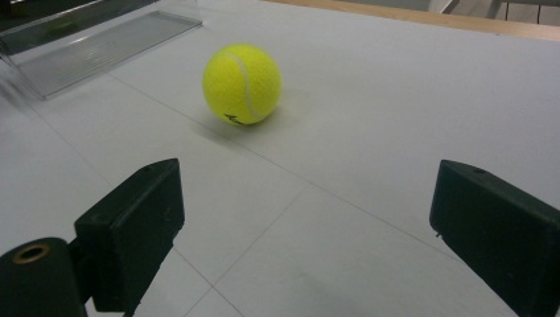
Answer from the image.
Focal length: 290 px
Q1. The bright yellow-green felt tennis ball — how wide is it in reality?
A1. 6.3 cm

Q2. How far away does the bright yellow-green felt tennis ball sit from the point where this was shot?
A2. 21.4 cm

